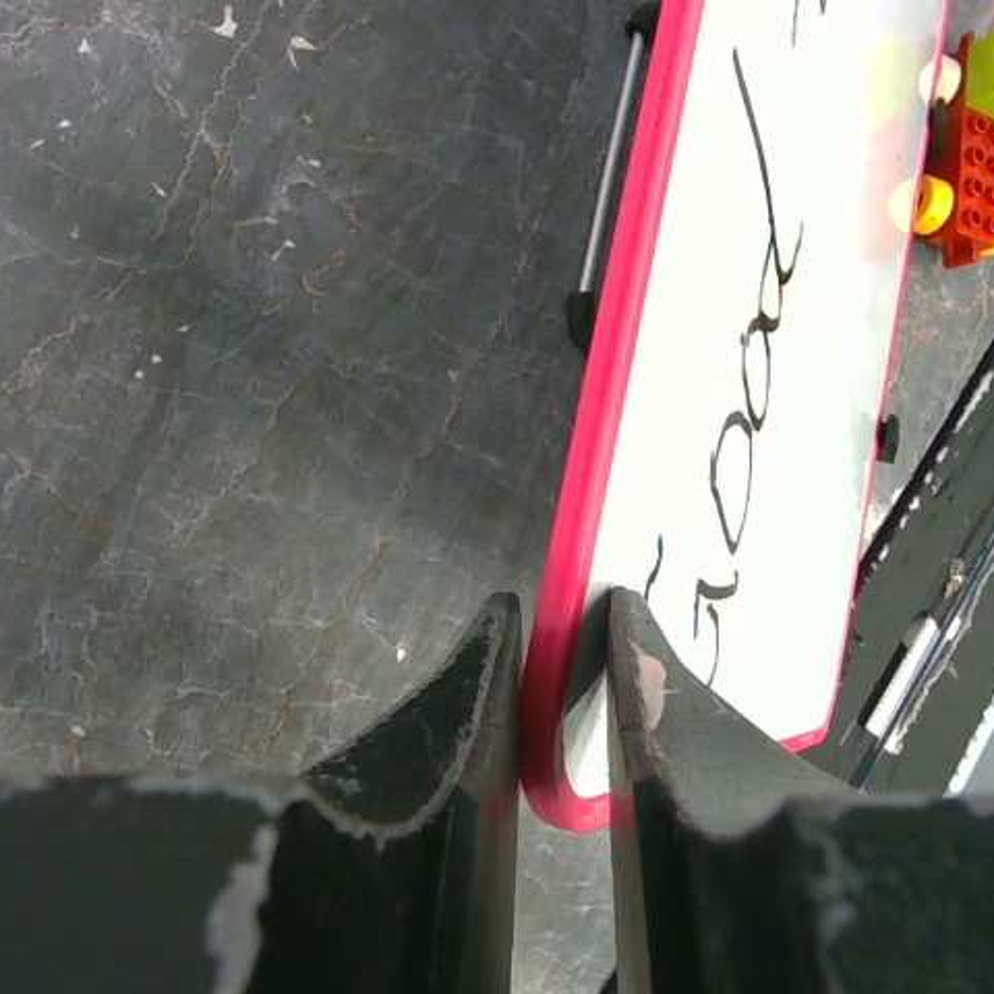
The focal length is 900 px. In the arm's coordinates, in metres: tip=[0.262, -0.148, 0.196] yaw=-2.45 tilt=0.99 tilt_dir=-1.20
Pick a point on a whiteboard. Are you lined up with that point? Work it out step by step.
Whiteboard: pixel (711, 508)
Spot straight below the gripper: (336, 570)
Offset right in the picture ≈ 0.042 m
Offset up in the picture ≈ 0.018 m
Picture right, in the arm's axes = (cos(yaw), sin(yaw)) = (cos(-2.45), sin(-2.45)) = (-0.770, -0.638)
Picture up, in the arm's axes = (-sin(yaw), cos(yaw)) = (0.638, -0.770)
Move = offset right × picture right + offset up × picture up = 0.042 × (-0.770, -0.638) + 0.018 × (0.638, -0.770) = (-0.021, -0.041) m
New position = tip + move = (0.262, -0.148) + (-0.021, -0.041) = (0.241, -0.189) m
Distance to move = √((-0.021)² + (-0.041)²) = 0.046 m
Lined up (within 0.02 m)? 0.046 ≥ 0.02, so no
